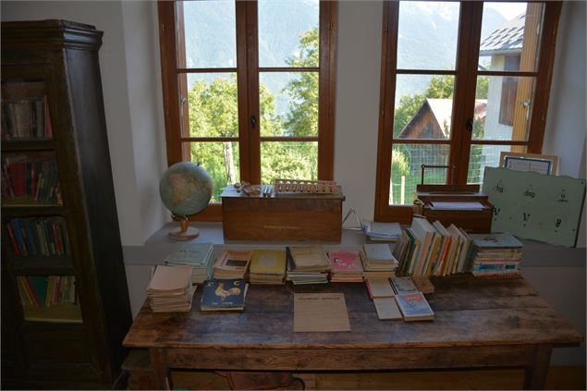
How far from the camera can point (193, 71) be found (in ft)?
8.34

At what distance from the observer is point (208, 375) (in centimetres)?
243

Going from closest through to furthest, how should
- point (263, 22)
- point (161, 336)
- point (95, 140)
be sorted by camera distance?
point (161, 336) → point (95, 140) → point (263, 22)

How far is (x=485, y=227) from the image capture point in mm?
2328

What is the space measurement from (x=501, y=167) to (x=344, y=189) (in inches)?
37.0

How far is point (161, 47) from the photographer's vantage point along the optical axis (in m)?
2.50

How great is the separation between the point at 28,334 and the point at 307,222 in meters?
1.62

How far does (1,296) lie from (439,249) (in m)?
2.30

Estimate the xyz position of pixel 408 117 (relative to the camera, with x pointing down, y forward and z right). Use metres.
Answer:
(-0.49, 2.59, 0.73)

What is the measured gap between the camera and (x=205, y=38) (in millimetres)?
2518

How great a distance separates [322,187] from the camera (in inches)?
92.2

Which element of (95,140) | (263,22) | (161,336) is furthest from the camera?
(263,22)

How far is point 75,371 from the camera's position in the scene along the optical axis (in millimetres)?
2201

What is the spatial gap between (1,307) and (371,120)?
2.30 m

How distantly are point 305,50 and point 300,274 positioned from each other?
1.36 metres

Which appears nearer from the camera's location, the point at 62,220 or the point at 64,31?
the point at 64,31

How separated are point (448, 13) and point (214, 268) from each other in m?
2.03

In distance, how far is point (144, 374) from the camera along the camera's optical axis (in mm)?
2051

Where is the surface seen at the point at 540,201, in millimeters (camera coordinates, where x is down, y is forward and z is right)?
(37, 2328, 1410)

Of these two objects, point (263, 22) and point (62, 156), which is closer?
point (62, 156)

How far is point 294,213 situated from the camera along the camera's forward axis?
2.33 metres

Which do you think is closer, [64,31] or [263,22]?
[64,31]

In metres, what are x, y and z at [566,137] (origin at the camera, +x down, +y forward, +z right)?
(-0.35, 2.47, 1.66)
